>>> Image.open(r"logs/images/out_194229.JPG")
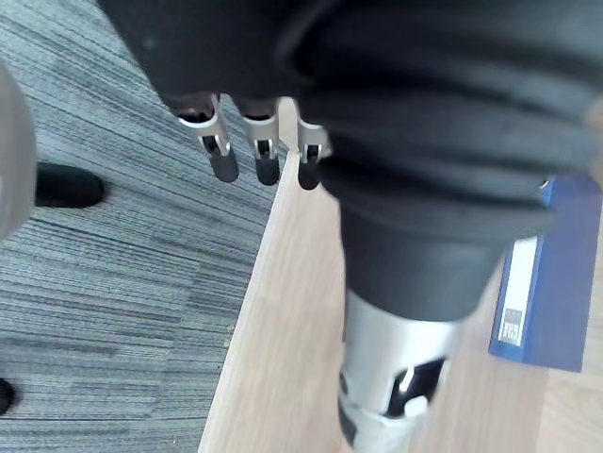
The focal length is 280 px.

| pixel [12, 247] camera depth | 16.8 inches |
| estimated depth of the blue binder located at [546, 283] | 13.5 inches |
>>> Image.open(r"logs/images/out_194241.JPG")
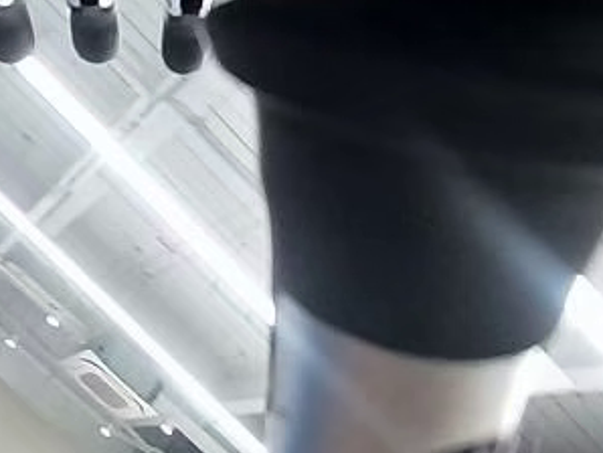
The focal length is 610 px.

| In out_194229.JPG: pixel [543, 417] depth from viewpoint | 17.3 inches |
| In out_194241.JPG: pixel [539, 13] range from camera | 1.9 inches |
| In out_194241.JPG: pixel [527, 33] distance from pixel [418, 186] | 0.6 inches |
